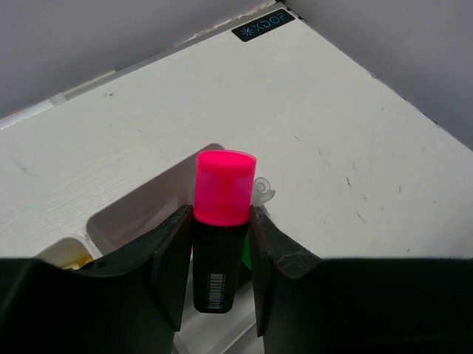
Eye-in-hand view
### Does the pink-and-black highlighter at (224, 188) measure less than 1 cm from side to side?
nope

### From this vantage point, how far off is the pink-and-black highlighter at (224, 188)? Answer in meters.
Roughly 0.123 m from the viewpoint.

